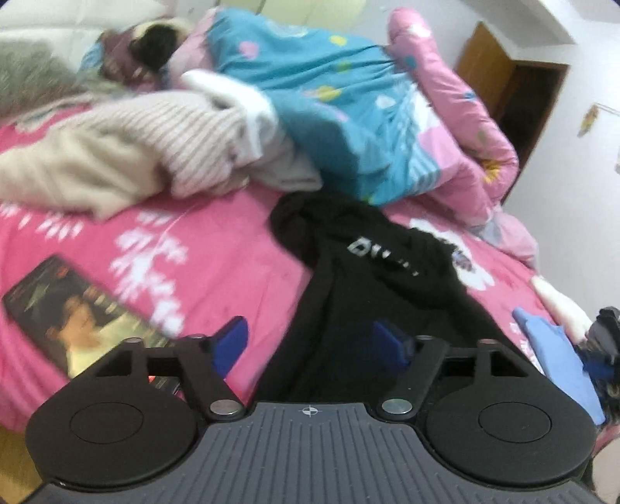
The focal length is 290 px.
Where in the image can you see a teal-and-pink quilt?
(349,116)

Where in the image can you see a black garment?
[372,287]

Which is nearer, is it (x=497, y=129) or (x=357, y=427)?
(x=357, y=427)

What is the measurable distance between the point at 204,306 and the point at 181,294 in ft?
0.07

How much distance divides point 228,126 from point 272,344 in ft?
0.82

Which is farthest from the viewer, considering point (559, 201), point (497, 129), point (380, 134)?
point (559, 201)

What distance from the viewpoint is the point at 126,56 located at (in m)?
0.60

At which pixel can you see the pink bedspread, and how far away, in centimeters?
(194, 248), 27.5 centimeters

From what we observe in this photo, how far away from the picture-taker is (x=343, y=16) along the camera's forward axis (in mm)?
1563

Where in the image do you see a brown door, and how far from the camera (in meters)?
[484,63], 1.786 meters

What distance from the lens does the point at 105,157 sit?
9.57 inches

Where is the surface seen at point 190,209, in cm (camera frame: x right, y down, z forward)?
(-14.8, -5.7, 32.7)

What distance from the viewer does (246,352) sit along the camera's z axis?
0.661 ft

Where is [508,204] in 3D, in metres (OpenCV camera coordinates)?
(1.548, -0.411, 1.879)

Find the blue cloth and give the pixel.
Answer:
[554,357]

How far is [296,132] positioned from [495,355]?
0.42 metres

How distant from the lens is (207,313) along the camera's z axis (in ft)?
0.72

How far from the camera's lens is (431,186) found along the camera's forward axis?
612 mm

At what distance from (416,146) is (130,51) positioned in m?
0.92

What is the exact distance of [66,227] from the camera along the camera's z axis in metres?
0.21

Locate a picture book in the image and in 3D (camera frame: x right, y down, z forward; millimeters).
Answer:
(78,322), at (-165, 46, 151)

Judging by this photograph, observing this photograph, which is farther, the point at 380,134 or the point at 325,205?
the point at 380,134

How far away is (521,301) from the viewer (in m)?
0.57
